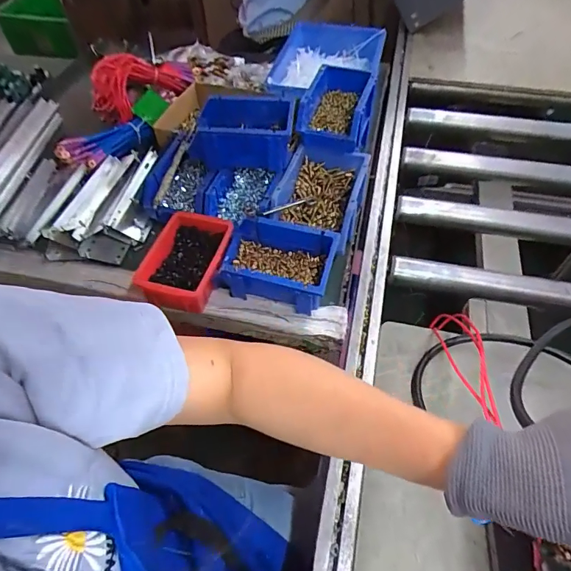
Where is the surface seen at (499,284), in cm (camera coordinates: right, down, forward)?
(34.2, -0.2, 65.8)

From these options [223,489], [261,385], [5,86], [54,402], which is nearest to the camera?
[54,402]

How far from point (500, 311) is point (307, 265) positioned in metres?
0.492

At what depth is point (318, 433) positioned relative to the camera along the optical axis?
294mm

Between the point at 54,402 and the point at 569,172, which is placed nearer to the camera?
the point at 54,402

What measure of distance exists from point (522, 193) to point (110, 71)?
3.364 ft

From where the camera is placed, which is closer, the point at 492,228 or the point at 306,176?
the point at 306,176

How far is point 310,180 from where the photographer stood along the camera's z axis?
0.676m

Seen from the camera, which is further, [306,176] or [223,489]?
[306,176]

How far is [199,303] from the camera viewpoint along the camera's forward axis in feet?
1.815

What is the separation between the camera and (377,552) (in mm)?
437

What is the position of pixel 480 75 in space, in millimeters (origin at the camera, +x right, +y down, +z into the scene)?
(507, -547, 1070)

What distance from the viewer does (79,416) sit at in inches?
9.18

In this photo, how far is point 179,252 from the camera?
0.628m

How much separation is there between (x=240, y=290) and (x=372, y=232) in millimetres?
268

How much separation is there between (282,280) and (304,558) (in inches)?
13.88

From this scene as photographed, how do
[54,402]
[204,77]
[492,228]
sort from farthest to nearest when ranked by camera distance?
[204,77]
[492,228]
[54,402]

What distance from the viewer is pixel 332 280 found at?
602 mm

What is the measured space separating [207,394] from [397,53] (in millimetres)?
1004

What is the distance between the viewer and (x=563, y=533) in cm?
19.0

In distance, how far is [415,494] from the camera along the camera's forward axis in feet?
1.536

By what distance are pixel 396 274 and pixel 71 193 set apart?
578 mm

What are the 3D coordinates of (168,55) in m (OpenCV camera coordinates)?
(-0.274, -0.536, 0.958)
